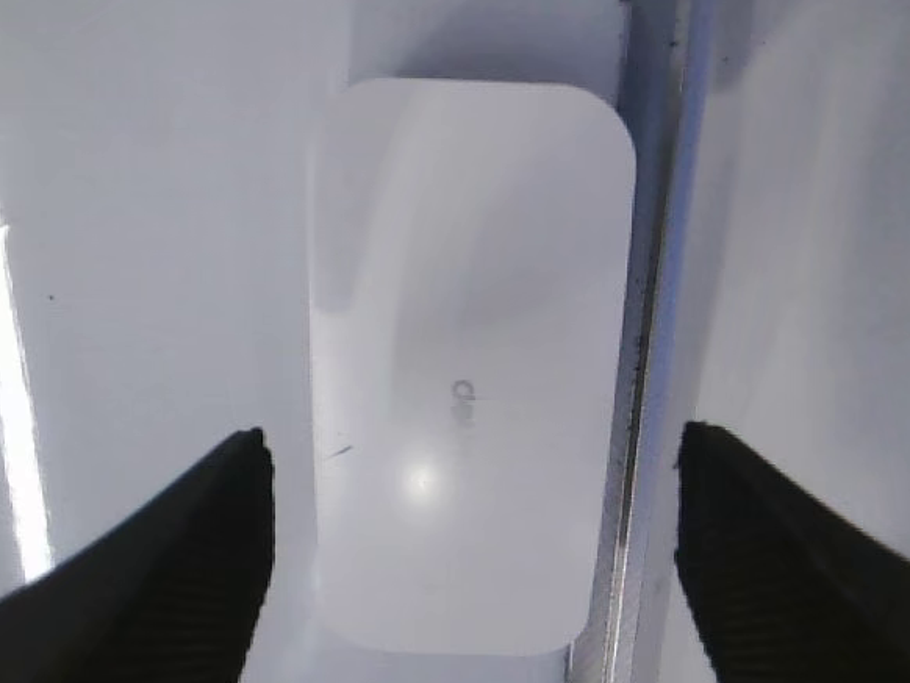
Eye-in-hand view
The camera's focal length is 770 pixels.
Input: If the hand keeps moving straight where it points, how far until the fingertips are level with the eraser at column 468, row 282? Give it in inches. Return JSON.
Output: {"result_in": 1.6}
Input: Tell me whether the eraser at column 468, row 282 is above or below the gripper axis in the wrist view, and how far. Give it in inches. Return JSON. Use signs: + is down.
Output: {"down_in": -0.7}
